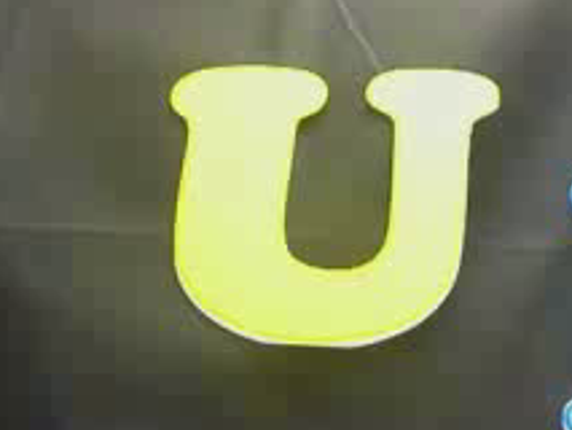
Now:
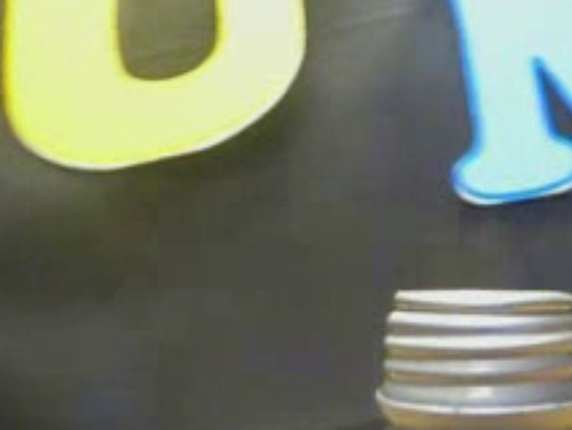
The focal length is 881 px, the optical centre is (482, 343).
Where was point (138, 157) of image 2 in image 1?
[290, 338]
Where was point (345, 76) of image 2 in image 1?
[489, 296]
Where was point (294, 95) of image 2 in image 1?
[440, 314]
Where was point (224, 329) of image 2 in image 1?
out of view
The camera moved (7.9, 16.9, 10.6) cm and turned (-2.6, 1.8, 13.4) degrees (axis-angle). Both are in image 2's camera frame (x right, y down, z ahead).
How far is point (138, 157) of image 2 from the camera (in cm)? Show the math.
In image 1: (290, 338)
Lens distortion: too large to triangulate
Estimated depth ~ 65.9 cm
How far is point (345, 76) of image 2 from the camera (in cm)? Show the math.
In image 1: (489, 296)
Lens distortion: too large to triangulate
Estimated depth ~ 67.9 cm
